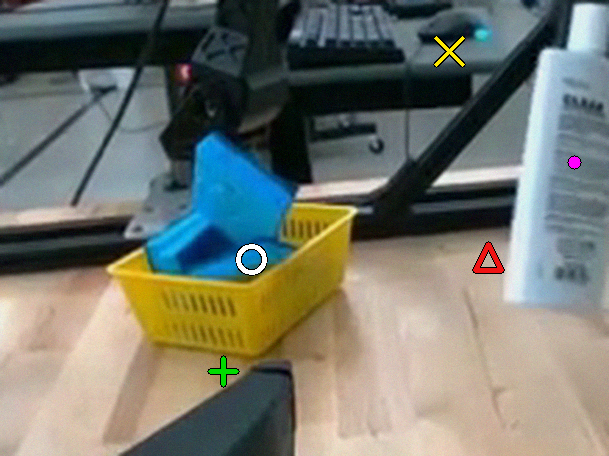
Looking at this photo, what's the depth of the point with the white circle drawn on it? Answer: In camera coordinates, the point with the white circle drawn on it has a depth of 58.9 centimetres.
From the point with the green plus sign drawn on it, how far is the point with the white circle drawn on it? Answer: The 3D distance between the point with the green plus sign drawn on it and the point with the white circle drawn on it comes to 7.3 centimetres.
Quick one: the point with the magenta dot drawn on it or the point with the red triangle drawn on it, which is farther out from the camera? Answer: Between the point with the red triangle drawn on it and the point with the magenta dot drawn on it, the more distant from the lens is the point with the red triangle drawn on it.
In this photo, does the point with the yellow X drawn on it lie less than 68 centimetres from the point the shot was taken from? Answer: No.
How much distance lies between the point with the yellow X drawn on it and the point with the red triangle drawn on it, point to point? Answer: The distance separating the point with the yellow X drawn on it and the point with the red triangle drawn on it is roughly 64.6 centimetres.
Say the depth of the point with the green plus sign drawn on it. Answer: The image puts the point with the green plus sign drawn on it at a depth of 57.9 centimetres.
